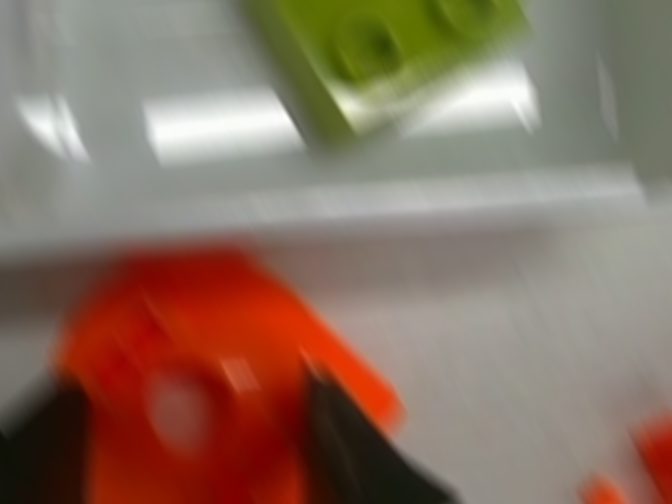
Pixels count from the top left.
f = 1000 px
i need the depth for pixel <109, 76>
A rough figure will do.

16cm

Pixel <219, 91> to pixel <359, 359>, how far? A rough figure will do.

5cm

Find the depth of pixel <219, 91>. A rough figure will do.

16cm

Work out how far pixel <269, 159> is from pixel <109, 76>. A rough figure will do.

3cm

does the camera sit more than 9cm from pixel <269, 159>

yes

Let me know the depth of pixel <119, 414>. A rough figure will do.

15cm

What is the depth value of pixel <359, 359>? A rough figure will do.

16cm

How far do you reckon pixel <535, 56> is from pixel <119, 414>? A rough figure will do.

9cm

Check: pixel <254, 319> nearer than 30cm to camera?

yes

